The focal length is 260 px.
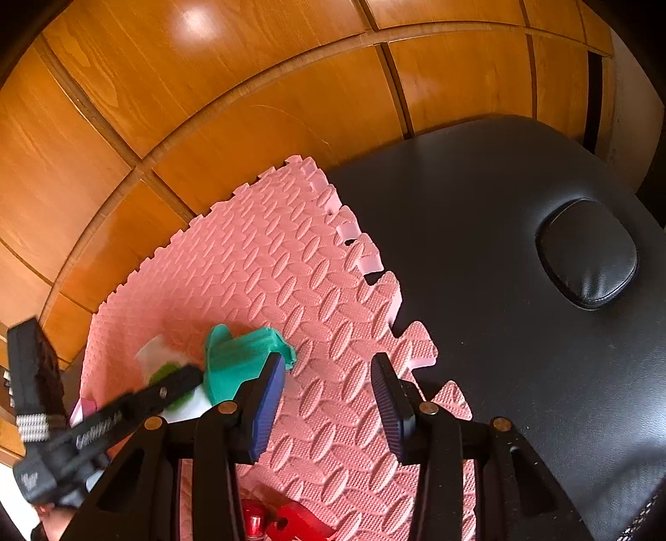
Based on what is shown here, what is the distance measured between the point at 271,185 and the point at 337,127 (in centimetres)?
13.7

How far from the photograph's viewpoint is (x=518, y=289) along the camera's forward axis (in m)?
0.16

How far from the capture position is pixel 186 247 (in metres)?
0.33

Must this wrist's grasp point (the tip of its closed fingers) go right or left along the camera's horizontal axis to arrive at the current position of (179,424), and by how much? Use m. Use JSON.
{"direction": "left", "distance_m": 0.052}

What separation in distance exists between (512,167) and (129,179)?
52.4 cm

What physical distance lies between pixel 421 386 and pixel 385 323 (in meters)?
0.05

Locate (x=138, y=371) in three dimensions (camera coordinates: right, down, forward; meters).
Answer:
(-0.236, 0.101, 0.244)

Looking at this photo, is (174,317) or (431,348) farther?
(174,317)

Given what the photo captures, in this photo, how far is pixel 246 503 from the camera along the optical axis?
0.12 meters

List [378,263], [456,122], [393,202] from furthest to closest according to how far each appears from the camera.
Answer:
[456,122]
[393,202]
[378,263]

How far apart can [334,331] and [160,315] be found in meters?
0.24

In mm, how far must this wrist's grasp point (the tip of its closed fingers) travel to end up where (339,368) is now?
40

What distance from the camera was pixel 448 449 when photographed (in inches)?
2.13

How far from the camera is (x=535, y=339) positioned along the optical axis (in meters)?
0.14

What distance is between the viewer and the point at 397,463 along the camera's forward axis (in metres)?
0.12

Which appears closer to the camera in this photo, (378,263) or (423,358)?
(423,358)

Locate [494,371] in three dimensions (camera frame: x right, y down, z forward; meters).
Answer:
(0.106, 0.051, 0.132)

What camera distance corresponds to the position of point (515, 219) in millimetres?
193

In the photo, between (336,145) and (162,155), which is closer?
(162,155)

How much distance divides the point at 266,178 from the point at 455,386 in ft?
1.12

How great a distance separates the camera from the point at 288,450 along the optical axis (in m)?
0.15

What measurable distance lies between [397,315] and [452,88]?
1.346 feet

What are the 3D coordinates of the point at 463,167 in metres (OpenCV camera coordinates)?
(0.160, -0.145, 0.245)

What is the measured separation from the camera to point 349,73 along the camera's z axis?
0.26 meters

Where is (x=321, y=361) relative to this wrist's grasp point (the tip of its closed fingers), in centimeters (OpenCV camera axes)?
(-0.5, 1.2, 4.3)

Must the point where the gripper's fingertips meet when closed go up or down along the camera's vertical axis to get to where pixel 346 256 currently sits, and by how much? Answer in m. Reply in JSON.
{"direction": "up", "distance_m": 0.065}

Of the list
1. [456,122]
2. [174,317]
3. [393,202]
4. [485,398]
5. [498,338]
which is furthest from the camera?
[456,122]
